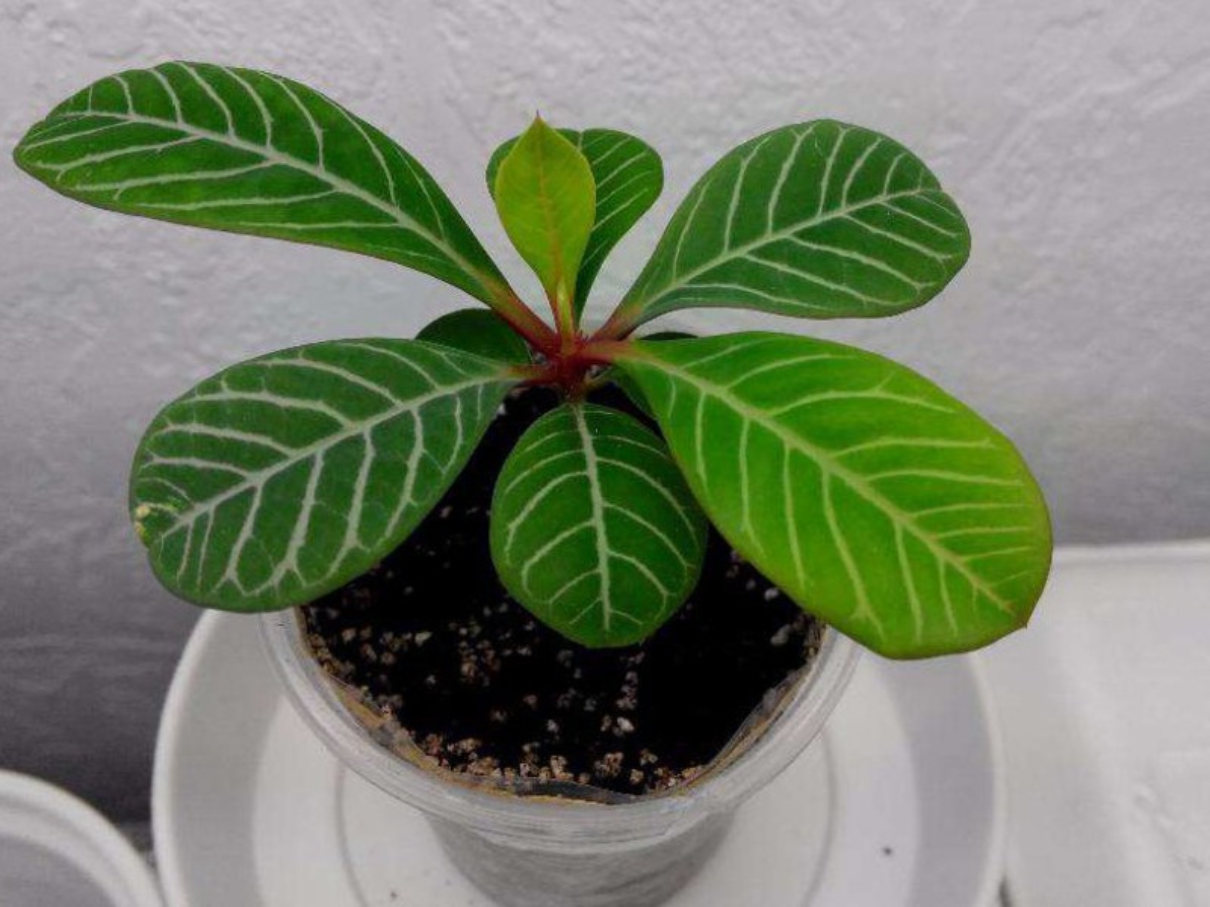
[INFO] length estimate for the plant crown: 16.0 cm
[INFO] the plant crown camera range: 28.8 cm
